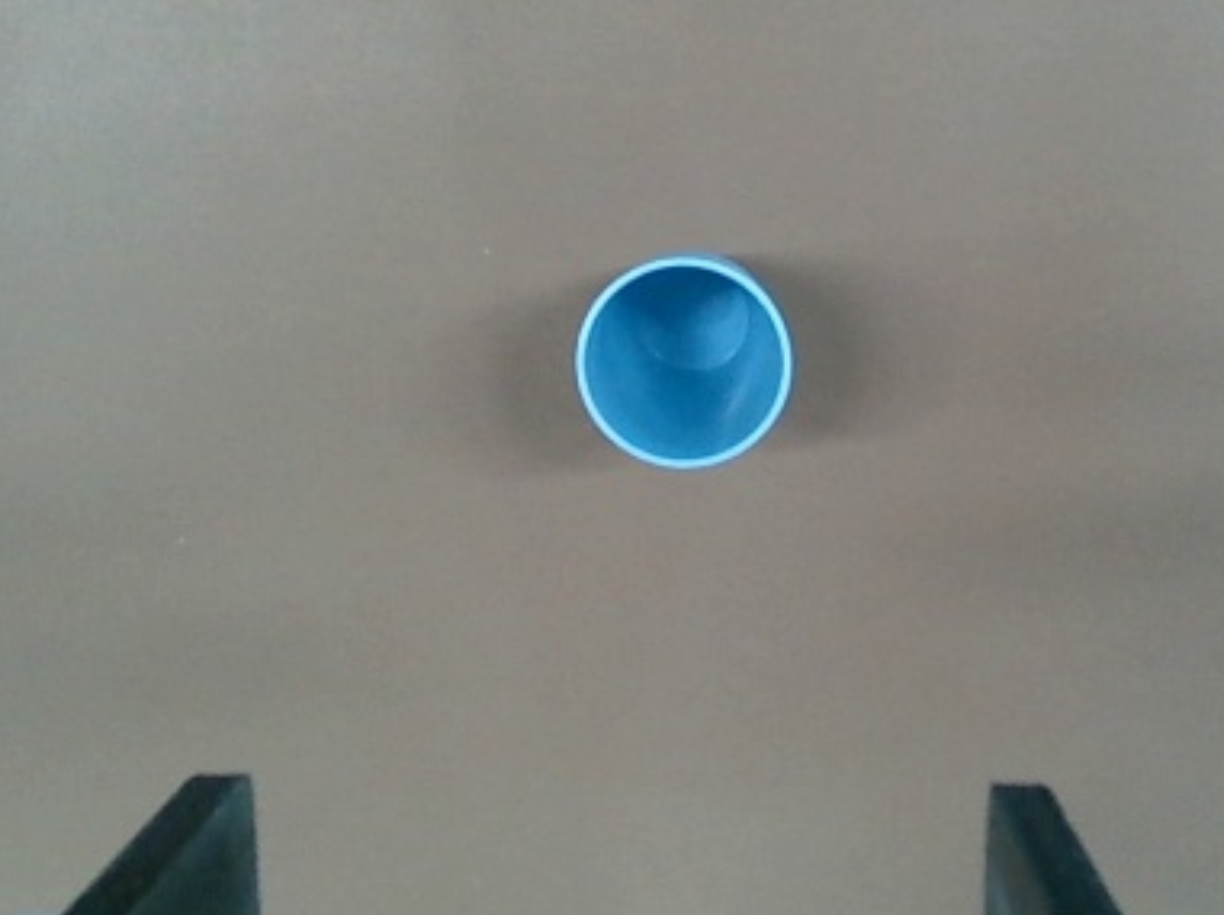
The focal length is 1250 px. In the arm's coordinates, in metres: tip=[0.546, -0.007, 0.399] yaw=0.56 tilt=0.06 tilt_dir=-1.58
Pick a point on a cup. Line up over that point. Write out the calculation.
Cup: pixel (682, 341)
Where the gripper would land: (710, 348)
Gap right in the image ≈ -0.012 m
Gap up in the image ≈ 0.003 m
Image right, in the arm's axes = (cos(yaw), sin(yaw)) = (cos(0.56), sin(0.56)) = (0.847, 0.531)
Image up, in the arm's axes = (-sin(yaw), cos(yaw)) = (-0.531, 0.847)
Move = gap right × image right + gap up × image up = -0.012 × (0.847, 0.531) + 0.003 × (-0.531, 0.847) = (-0.012, -0.004) m
Target = tip + move = (0.546, -0.007) + (-0.012, -0.004) = (0.534, -0.011) m
Length of the move = √((-0.012)² + (-0.004)²) = 0.013 m
Lined up before moving (within 0.02 m)? 0.013 < 0.02, so yes
